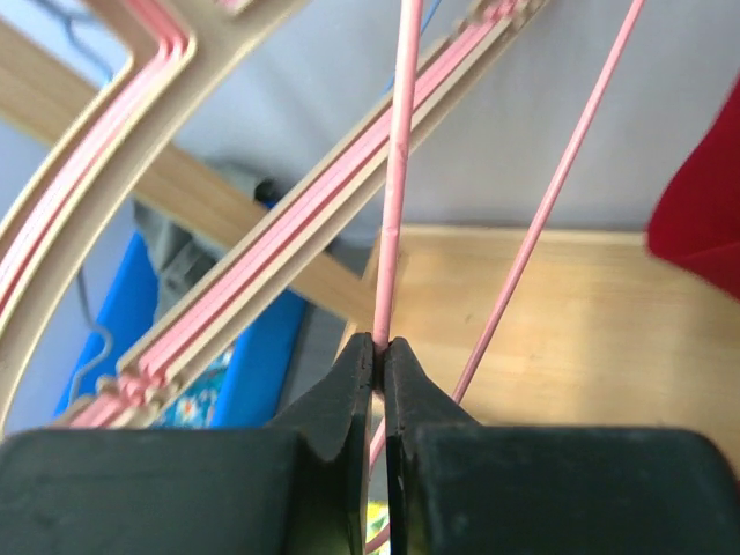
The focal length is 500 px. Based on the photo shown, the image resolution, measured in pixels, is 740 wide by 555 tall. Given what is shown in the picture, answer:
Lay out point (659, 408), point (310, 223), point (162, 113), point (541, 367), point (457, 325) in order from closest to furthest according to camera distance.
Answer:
point (162, 113) → point (310, 223) → point (659, 408) → point (541, 367) → point (457, 325)

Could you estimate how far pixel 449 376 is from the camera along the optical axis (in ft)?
1.906

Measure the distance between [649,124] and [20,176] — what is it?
0.732 meters

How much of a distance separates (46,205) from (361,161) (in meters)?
0.143

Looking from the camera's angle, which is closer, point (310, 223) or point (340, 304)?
point (310, 223)

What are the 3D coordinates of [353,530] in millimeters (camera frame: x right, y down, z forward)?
(-2, 33, 64)

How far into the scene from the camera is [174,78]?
18.8 centimetres

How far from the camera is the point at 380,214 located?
669 mm

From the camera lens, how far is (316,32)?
0.420m

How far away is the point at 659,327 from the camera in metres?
0.498

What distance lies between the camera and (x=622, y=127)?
0.410 meters

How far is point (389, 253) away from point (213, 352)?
6.27 inches

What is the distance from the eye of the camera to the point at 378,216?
0.675m

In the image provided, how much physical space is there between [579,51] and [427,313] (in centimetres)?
35.5

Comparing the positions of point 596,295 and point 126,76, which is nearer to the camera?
point 126,76

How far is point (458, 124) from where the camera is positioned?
469mm

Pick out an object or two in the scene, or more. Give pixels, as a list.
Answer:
- thin pink wire hanger (398,174)

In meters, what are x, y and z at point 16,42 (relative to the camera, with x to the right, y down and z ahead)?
(-0.193, -0.129, 0.279)
